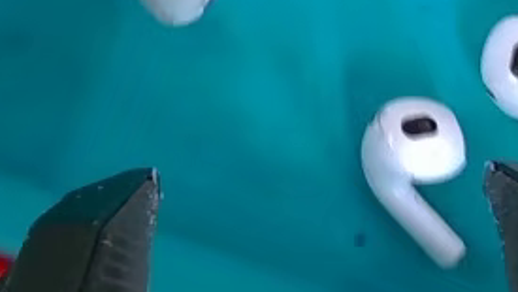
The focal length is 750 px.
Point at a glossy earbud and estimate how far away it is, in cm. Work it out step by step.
Location: (413, 144)
Edges: (413, 98), (413, 236)
Span in the image = 236 − 98 = 138 px
True span ≈ 3.0 cm
Distance = focal length × true span / span in the image = 750 × 3.0 / 138 = 16.3 cm
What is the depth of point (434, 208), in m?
0.169
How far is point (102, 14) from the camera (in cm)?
15.7
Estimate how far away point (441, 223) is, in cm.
16.4
